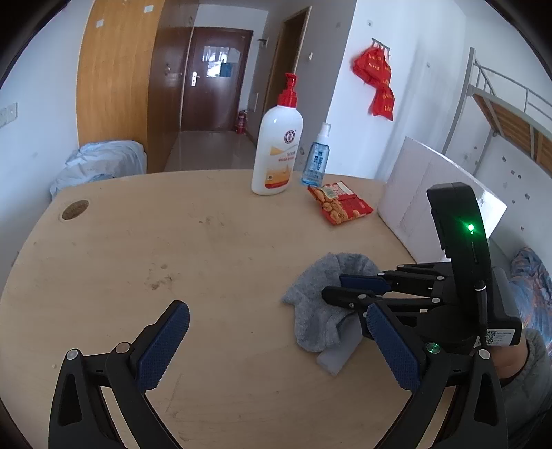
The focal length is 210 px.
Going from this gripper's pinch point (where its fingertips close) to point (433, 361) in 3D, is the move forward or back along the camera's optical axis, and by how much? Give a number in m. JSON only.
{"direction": "back", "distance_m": 0.078}

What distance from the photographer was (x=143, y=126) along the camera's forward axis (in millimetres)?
1053

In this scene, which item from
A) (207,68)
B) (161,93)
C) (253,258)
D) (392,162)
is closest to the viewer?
(253,258)

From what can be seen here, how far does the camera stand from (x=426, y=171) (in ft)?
0.822

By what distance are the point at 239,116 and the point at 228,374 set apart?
3.918 metres

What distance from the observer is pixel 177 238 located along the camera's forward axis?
0.233m

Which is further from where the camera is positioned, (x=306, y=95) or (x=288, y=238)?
(x=306, y=95)

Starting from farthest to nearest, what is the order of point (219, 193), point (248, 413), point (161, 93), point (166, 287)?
point (161, 93)
point (219, 193)
point (166, 287)
point (248, 413)

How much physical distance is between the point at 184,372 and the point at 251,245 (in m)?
0.160

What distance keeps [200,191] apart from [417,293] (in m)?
0.325

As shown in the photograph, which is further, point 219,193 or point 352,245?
point 219,193

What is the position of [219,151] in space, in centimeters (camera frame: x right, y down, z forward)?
(-75.9, -116.9, 256.4)

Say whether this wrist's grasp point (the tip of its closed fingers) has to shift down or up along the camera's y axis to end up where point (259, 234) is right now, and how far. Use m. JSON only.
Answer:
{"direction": "up", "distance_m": 0.042}

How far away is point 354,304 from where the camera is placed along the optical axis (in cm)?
16.2

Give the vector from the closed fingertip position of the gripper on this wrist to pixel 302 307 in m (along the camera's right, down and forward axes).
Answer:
(0.022, 0.024, 0.048)

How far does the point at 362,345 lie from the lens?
0.172 meters

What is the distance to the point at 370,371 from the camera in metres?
0.151

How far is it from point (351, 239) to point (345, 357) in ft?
0.593

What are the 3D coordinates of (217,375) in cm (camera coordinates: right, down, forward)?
(-4.5, 10.2, 13.3)

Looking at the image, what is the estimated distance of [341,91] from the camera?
1216mm

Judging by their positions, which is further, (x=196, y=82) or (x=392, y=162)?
(x=196, y=82)

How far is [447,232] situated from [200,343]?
7.41 inches

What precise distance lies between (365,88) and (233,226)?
166.6 centimetres

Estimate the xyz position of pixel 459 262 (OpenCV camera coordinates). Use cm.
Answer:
(10.0, 1.2, 8.4)

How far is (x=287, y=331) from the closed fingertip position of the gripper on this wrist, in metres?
0.063

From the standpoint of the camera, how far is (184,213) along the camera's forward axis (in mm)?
271

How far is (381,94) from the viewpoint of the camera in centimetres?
122.0
